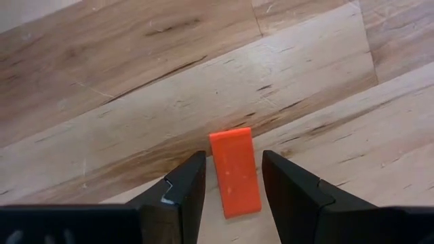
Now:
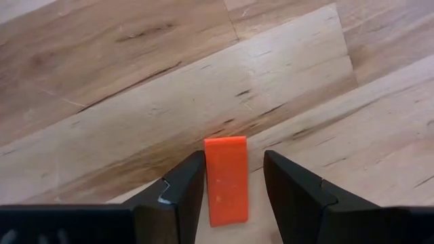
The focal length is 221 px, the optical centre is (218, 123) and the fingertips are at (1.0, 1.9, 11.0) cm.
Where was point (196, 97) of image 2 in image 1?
[220, 90]
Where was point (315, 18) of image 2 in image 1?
[338, 15]
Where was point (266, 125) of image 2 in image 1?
[286, 120]
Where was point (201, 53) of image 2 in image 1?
[226, 48]
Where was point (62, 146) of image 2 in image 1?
[90, 135]
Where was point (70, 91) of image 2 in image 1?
[100, 82]
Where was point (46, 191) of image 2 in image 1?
[74, 178]
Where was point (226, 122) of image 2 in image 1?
[248, 115]
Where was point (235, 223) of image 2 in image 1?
[248, 213]
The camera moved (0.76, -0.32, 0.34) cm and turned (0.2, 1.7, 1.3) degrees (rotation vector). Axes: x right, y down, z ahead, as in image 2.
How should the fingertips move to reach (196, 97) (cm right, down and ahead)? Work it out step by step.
Match in image 1: (220, 90)
Lens distortion: small
Without the rotation = (220, 90) rotated by (-0.2, -1.7, -1.3) degrees = (213, 91)
Parallax in x = 213 - 196 = 17 px
Pixels from centre = 213 - 218 = -5 px
Depth = (focal length · move right - pixels from centre · move ahead) / parallax = (221 · 0.76 - (-5) · 0.34) / 17 = (167.96 - (-1.7)) / 17 = 169.66 / 17 = 10.0 cm
Right of the camera = (x - centre x) · depth / focal length = (196 - 218) · 10.0 / 221 = -1.0 cm
Down from the camera = (y - centre y) · depth / focal length = (97 - 123) · 10.0 / 221 = -1.2 cm
From the fingertips = (right, down, depth) - fingertips = (-1.0, -1.2, 10.0) - (1.0, 1.9, 11.0) = (-2.0, -3.1, -1.0) cm
Between the fingers? no
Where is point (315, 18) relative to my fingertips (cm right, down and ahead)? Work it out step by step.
Match in image 1: (338, 15)
Lens distortion: small
Without the rotation = (338, 15) rotated by (-0.2, -1.7, -1.3) degrees = (327, 15)
Parallax in x = 327 - 315 = 12 px
Pixels from centre = 327 - 218 = 109 px
Depth = (focal length · move right - pixels from centre · move ahead) / parallax = (221 · 0.76 - 109 · 0.34) / 12 = (167.96 - 37.06) / 12 = 130.9 / 12 = 10.9 cm
Right of the camera ≈ 4.9 cm
Down from the camera ≈ -5.3 cm
From the fingertips = (right, down, depth) - fingertips = (4.9, -5.3, 10.9) - (1.0, 1.9, 11.0) = (3.9, -7.2, -0.1) cm
Between the fingers? no
